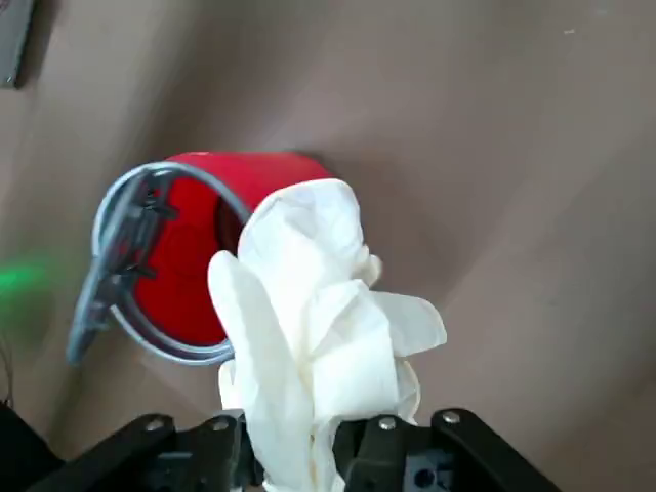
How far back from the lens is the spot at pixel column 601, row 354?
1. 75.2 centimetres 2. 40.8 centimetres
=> 2.
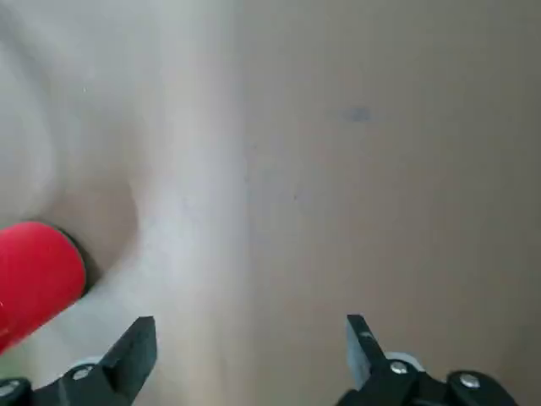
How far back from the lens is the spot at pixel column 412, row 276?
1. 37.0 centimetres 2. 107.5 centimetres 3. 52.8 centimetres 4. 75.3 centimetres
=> 3.
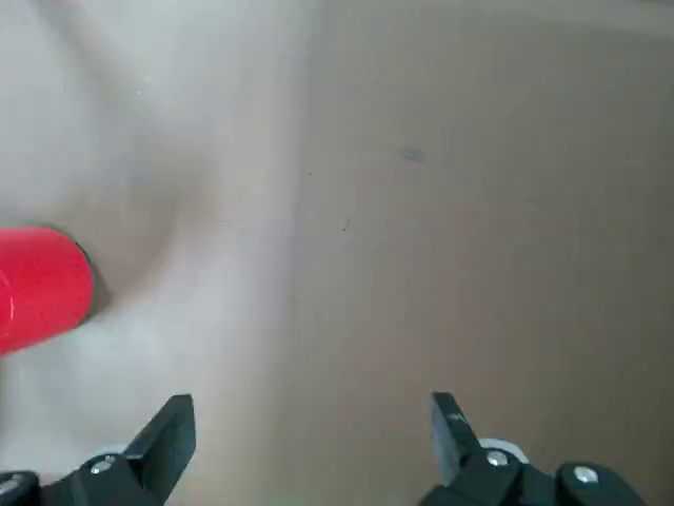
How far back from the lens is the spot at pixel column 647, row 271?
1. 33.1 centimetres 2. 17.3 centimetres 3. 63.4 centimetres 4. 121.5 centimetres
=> 3.
